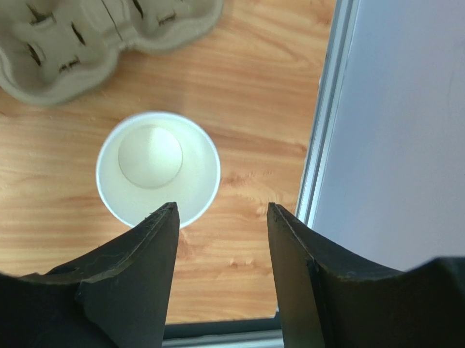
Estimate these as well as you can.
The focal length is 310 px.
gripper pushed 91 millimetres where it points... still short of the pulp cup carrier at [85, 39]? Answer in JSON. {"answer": true}
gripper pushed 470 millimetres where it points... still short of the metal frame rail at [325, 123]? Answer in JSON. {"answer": false}
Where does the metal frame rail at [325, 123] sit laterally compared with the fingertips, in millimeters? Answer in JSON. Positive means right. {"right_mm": 149}
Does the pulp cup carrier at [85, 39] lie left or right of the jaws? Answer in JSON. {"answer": "left"}
